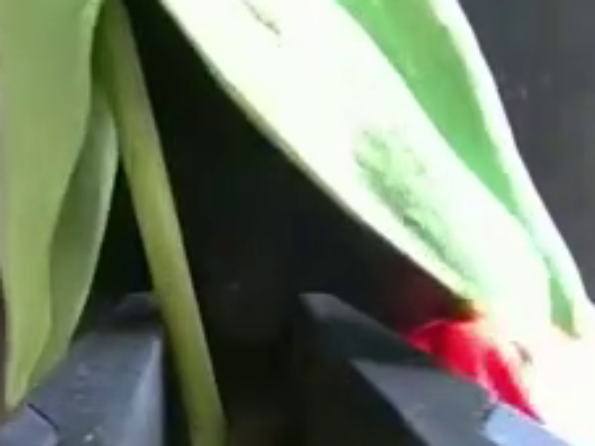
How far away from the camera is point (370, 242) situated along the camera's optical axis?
0.111 meters

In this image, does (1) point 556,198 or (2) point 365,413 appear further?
(1) point 556,198

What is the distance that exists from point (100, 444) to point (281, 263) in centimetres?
4.8

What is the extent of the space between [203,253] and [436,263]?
34mm

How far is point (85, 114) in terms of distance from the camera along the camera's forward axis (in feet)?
0.282

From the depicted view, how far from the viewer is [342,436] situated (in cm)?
9.0

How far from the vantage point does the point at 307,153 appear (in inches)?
3.15

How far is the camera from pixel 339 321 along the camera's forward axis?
9.7cm

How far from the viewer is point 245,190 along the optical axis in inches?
4.20

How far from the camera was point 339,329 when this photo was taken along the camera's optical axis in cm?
9.5

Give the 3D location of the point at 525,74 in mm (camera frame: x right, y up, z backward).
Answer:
(28, 18, -110)

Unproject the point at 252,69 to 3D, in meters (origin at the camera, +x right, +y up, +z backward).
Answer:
(-0.004, 0.014, -0.079)

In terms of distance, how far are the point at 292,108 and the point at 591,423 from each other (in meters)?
0.048

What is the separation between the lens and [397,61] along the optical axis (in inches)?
3.45

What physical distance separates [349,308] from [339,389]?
0.047 ft

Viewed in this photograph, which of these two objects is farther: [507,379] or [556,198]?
[556,198]

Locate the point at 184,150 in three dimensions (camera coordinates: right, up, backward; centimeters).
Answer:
(-1.4, 0.9, -10.4)

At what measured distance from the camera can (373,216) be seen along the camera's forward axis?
8.2cm

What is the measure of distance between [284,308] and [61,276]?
0.030 m

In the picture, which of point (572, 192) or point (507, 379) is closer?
point (507, 379)

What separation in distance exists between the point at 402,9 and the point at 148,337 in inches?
1.66
